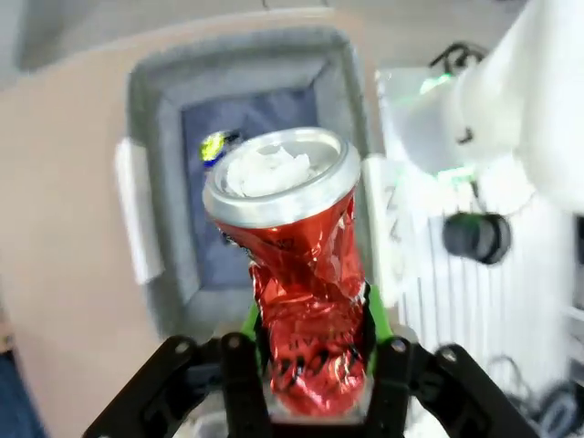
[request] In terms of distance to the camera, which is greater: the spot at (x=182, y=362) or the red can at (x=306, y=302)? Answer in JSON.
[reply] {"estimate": "red can at (x=306, y=302)"}
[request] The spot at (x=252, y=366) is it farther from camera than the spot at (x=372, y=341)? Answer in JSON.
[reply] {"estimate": false}
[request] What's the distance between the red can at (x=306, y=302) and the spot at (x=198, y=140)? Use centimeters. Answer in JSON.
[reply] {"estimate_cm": 29.4}
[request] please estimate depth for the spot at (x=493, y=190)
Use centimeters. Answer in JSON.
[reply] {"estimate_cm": 40.6}
